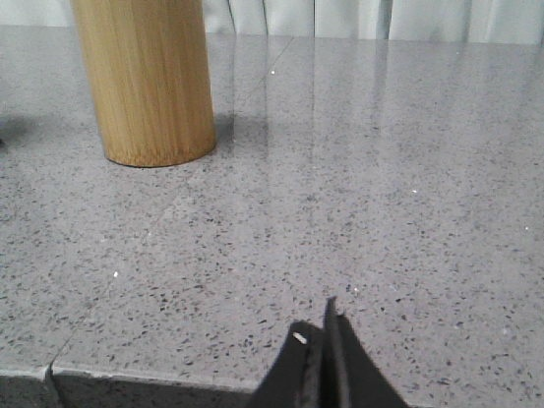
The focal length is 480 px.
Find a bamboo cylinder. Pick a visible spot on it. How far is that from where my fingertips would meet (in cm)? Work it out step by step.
Where the fingertips would meet: at (324, 357), depth ≈ 11.7 cm
Bamboo cylinder: at (145, 56), depth ≈ 29.6 cm
Ahead = object depth - fingertip depth = 29.6 - 11.7 = 17.9 cm
Right of the fingertips ≈ -10.4 cm
Down from the fingertips ≈ -13.4 cm
Total distance = sqrt(ahead^2 + right^2 + down^2) = sqrt(17.9^2 + (-10.4)^2 + (-13.4)^2) = 24.7 cm
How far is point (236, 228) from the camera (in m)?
0.271
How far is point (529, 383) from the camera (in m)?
0.182
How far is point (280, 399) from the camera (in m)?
0.079
